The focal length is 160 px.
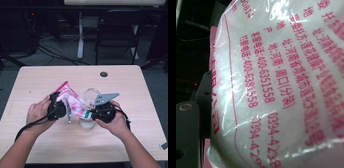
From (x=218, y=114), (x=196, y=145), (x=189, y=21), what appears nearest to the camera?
(x=196, y=145)

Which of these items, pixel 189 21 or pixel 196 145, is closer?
pixel 196 145

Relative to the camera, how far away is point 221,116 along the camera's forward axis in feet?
0.239

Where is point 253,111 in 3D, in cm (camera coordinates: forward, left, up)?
(6.8, 0.3, -1.2)

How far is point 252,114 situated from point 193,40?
6.501 ft

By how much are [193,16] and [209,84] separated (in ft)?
6.455

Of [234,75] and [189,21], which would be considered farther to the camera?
[189,21]

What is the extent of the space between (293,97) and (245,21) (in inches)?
2.25

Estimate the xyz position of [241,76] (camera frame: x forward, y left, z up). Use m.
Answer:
(0.080, 0.010, 0.004)

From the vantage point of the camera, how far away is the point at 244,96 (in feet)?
0.240

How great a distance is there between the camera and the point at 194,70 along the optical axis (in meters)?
1.878

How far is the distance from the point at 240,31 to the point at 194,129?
0.207 feet

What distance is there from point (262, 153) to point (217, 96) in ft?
0.113

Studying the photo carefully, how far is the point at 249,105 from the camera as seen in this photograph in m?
0.070

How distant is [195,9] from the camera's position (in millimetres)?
1732

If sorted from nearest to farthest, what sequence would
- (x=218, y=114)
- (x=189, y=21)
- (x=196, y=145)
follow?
(x=196, y=145) → (x=218, y=114) → (x=189, y=21)

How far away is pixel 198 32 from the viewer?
5.936ft

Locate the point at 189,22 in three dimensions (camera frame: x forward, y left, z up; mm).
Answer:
(1696, 807, 714)

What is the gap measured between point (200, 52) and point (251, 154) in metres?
2.016

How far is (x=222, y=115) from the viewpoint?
0.239 ft

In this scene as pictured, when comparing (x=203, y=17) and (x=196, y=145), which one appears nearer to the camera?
(x=196, y=145)

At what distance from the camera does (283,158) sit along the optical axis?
61 mm

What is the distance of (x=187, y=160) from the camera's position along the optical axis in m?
0.046
